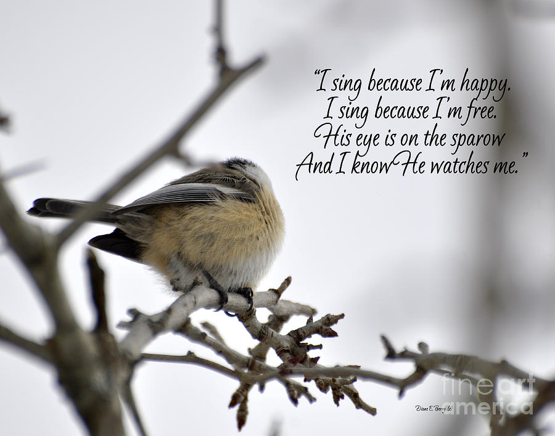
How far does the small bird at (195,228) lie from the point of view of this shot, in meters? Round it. 0.38
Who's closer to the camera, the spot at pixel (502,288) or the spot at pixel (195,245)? spot at pixel (502,288)
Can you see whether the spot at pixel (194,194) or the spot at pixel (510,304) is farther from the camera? spot at pixel (194,194)
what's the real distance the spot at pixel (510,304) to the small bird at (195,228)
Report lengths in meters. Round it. 0.20
